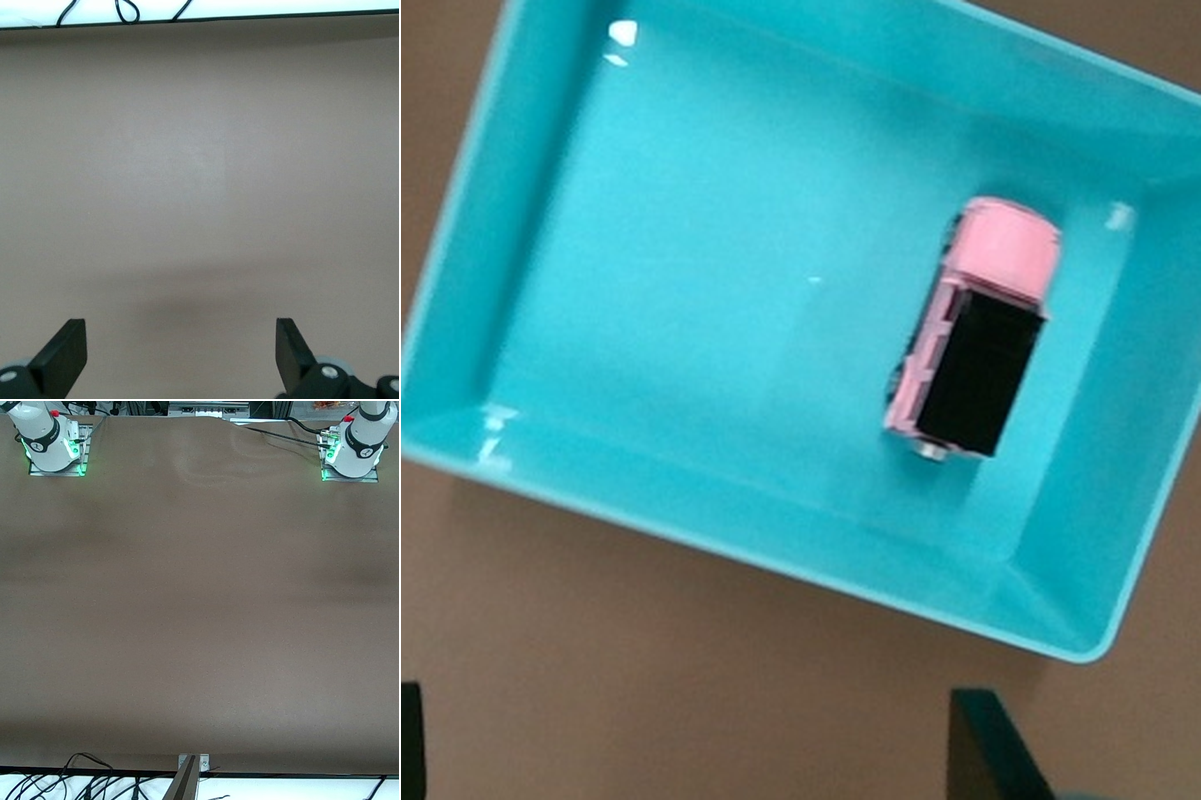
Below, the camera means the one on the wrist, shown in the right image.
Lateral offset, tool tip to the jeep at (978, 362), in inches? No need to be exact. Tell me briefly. Approximately 5 inches right.
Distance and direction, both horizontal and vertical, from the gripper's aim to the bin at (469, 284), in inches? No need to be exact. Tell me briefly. The offset is 4 inches left and 3 inches up.
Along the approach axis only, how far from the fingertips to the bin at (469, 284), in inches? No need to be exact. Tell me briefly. Still 10 inches.
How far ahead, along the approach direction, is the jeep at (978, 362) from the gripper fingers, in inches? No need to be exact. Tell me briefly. It's 10 inches.
